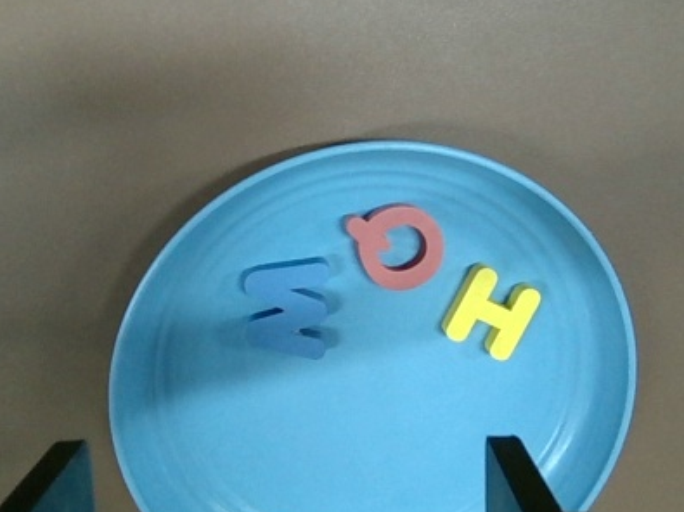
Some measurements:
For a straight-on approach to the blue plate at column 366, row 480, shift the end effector 2 centimetres right and 7 centimetres down.
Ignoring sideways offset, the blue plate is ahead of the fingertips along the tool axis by 10 centimetres.
